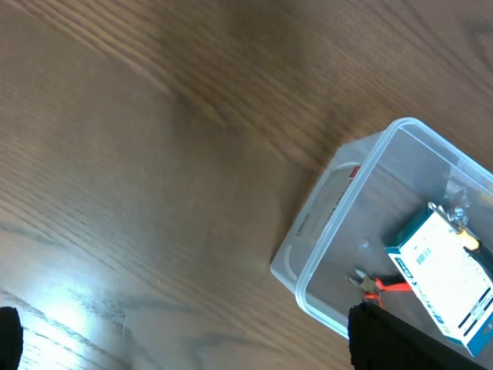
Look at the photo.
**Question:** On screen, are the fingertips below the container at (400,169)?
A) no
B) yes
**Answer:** B

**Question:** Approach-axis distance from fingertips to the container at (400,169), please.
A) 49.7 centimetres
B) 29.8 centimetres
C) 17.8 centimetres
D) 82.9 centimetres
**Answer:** B

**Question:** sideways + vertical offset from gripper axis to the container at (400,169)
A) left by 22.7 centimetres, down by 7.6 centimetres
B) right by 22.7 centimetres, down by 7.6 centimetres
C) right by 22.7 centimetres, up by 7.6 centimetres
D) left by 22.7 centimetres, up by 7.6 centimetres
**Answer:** B

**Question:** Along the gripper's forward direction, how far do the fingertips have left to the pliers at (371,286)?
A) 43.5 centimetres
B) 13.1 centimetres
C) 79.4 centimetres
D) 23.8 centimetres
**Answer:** D

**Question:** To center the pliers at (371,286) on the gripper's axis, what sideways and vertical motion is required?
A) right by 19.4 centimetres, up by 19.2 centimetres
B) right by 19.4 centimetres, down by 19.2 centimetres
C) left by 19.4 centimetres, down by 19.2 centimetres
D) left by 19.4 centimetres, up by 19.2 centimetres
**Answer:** B

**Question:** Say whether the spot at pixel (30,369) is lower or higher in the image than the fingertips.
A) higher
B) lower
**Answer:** B

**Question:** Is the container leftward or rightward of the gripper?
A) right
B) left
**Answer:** A

